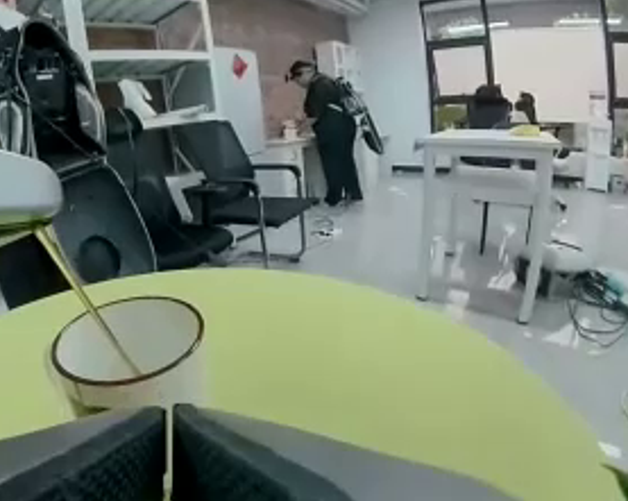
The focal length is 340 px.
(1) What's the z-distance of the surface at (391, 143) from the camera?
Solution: Somewhere near 602 cm.
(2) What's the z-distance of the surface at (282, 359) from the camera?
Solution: Somewhere near 32 cm.
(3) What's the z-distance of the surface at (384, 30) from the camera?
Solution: Somewhere near 535 cm.
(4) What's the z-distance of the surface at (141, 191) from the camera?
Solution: Somewhere near 160 cm.
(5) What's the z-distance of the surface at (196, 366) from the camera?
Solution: Somewhere near 16 cm.
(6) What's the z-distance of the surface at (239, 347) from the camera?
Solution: Somewhere near 33 cm.
